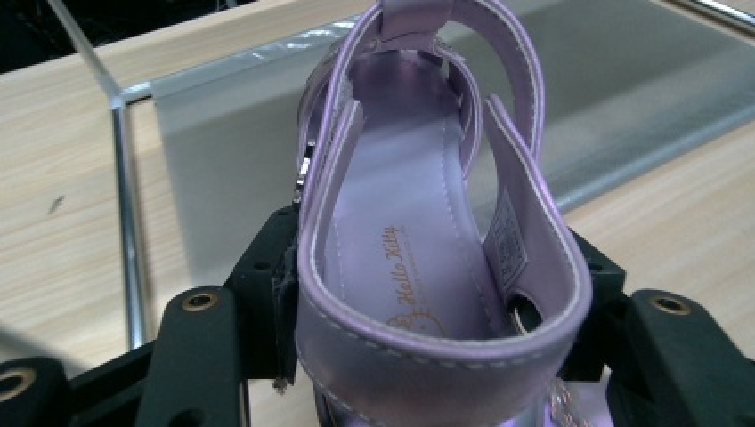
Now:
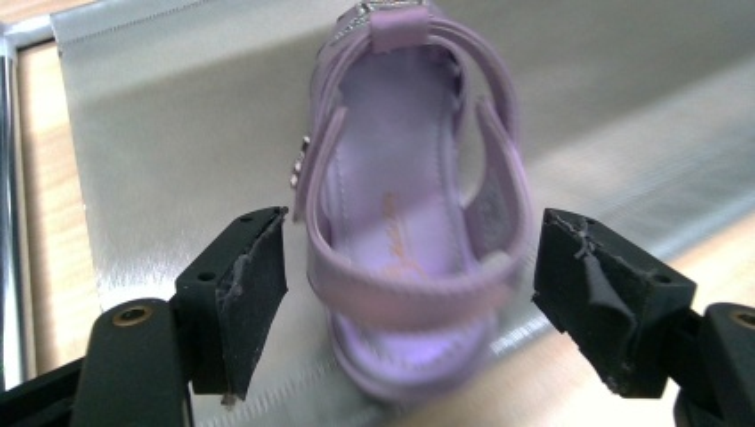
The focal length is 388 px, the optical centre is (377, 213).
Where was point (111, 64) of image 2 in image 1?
[188, 109]
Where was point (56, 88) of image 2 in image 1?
[152, 125]
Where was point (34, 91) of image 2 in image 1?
[139, 128]
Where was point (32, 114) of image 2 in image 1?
[138, 142]
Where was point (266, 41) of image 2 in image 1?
[293, 90]
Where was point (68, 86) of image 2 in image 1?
[160, 123]
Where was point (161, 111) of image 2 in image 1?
[221, 136]
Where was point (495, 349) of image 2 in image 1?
hidden
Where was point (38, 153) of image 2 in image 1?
[141, 165]
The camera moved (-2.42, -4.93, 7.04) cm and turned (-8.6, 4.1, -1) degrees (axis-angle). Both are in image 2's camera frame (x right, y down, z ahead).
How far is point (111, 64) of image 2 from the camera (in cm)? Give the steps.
Same point in image 1: (188, 109)
Lens distortion: small
Corrected for the turn = (188, 109) rotated by (8.6, -4.1, 1) degrees = (143, 34)
Disparity in x = 143 − 111 = 32 px
Pixels from centre = 143 − 377 = -234 px
Depth = (focal length × move right − pixels from centre × move ahead) / disparity = (388 × (-2.42) − (-234) × 7.04) / 32 = (-938.96 − (-1647.36)) / 32 = 708.4 / 32 = 22.1 cm
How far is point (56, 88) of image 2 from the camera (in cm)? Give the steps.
Same point in image 1: (152, 125)
Lens distortion: small
Corrected for the turn = (152, 125) rotated by (8.6, -4.1, 1) degrees = (103, 51)
Disparity in x = 103 − 56 = 47 px
Pixels from centre = 103 − 377 = -274 px
Depth = (focal length × move right − pixels from centre × move ahead) / disparity = (388 × (-2.42) − (-274) × 7.04) / 47 = (-938.96 − (-1928.96)) / 47 = 990 / 47 = 21.1 cm
